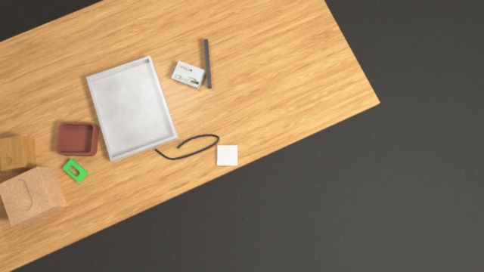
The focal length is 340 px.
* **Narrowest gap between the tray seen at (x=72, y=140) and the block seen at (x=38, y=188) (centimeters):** 4.7
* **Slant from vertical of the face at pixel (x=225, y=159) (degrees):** 90
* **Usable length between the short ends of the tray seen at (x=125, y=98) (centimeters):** 25.1
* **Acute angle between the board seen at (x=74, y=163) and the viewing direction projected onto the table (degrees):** 49
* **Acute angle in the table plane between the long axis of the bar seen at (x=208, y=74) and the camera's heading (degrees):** 3
